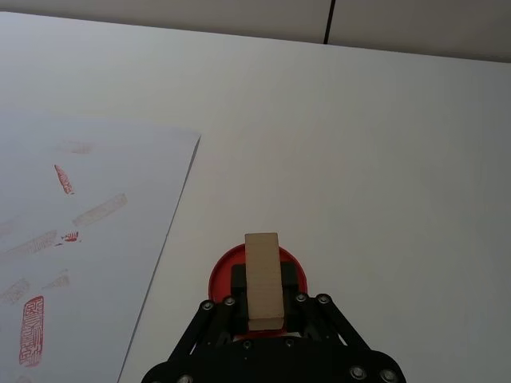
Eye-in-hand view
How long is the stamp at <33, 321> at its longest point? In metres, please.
It comes to about 0.042 metres.
